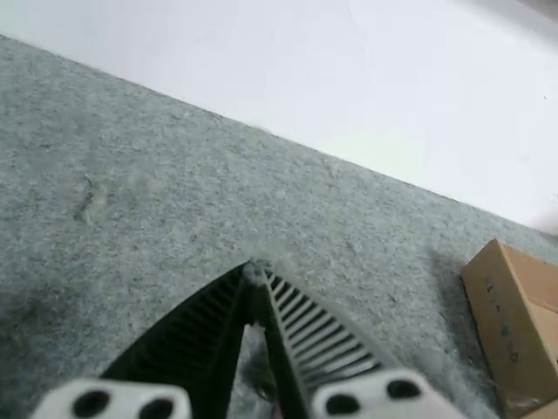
**I need to know which is nearer the camera, pixel <389, 65> or pixel <155, 258>.**
Pixel <155, 258>

**Compute the depth of pixel <291, 340> in camera coordinates. A rough figure will do.**
Around 4in

**Guess how far pixel <312, 244> is from the lens. A rough figure will do.**
Around 13in

**Of pixel <490, 290> and pixel <112, 83>, which has the smaller depth?**
Pixel <490, 290>

**Estimate the camera's range to pixel <190, 147>. A rough figure will do.**
Around 15in

